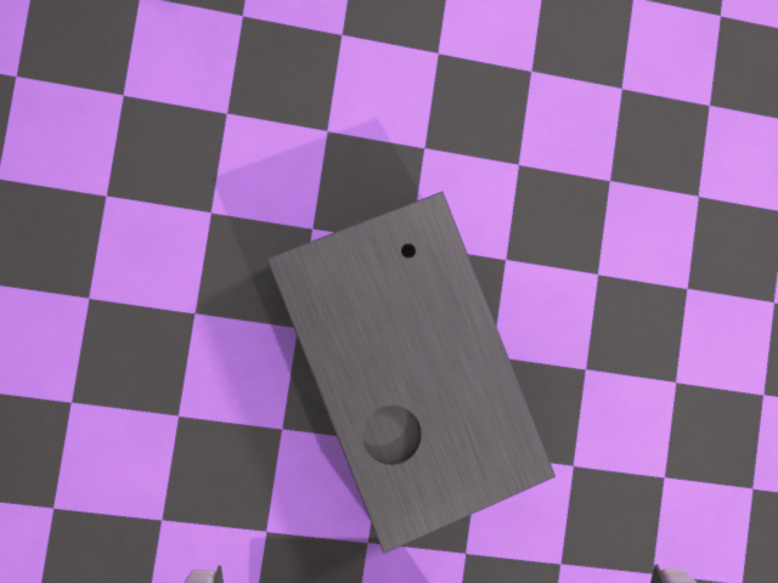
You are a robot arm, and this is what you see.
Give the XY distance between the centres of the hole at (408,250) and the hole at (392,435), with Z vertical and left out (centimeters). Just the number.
6.5
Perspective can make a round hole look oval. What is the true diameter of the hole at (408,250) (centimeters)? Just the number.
0.5
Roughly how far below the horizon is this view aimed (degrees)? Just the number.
83
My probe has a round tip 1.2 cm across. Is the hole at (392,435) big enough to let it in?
Yes.
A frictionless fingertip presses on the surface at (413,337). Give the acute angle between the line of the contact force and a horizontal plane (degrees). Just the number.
90
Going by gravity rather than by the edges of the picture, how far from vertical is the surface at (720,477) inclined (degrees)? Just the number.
90
